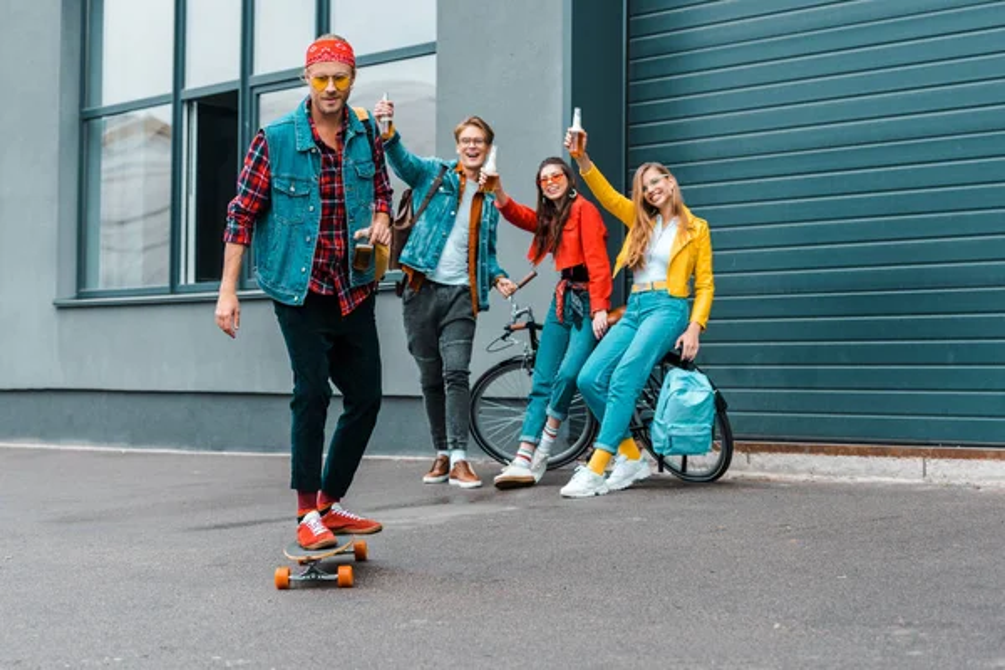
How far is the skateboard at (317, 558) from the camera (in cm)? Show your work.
Endpoints: (274, 586), (367, 545)
True span ≈ 39.3 cm
Span in pixels = √((367 - 274)² + (586 - 545)²) = 102 px
Focal length ≈ 1410 px
Distance = focal length × true span / span in pixels = 1410 × 39.3 / 102 = 543.3 cm
